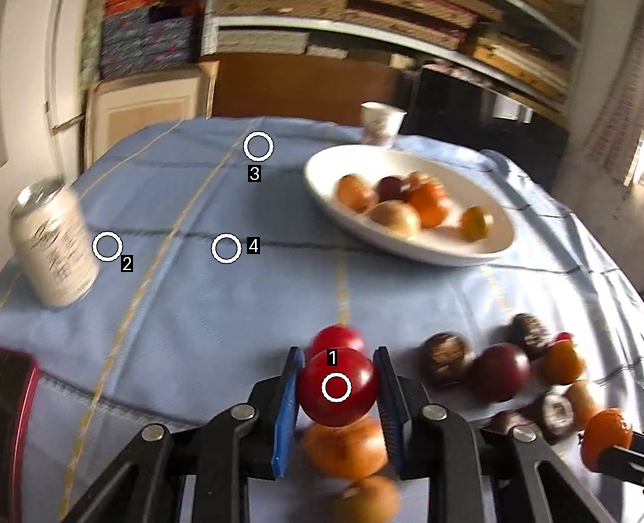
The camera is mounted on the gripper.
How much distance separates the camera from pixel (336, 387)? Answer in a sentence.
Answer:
The camera is separated from pixel (336, 387) by 9.6cm.
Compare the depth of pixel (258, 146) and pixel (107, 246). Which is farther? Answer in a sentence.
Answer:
Comparing how far pixel (258, 146) and pixel (107, 246) are from the camera, the farther is pixel (258, 146).
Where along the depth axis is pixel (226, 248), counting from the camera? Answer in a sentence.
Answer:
Measured from the camera, pixel (226, 248) is 25.1cm away.
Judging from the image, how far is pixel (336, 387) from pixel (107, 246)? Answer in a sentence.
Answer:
The straight-line distance between pixel (336, 387) and pixel (107, 246) is 25.7cm.
